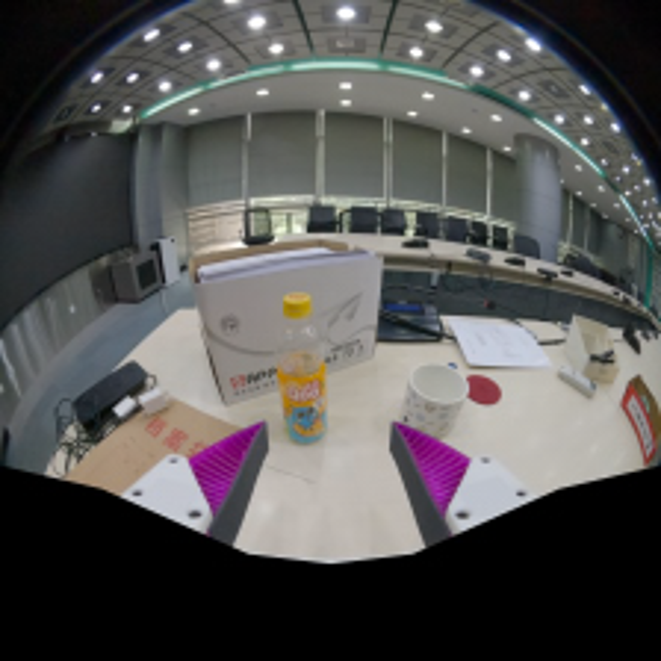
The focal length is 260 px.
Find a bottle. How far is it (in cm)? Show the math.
Position in the image: (302, 367)
Opposite edges: (278, 367), (323, 367)
Apparent size = 323 - 278 = 45 px
Actual size ≈ 5.1 cm
Distance from the camera = focal length * actual size / apparent size = 260 * 5.1 / 45 = 29.5 cm
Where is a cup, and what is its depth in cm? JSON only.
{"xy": [432, 408], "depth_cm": 32.0}
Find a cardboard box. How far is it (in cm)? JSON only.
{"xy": [243, 317], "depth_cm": 35.6}
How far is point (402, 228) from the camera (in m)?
4.795
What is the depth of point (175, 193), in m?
3.570
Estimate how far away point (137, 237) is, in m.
3.085
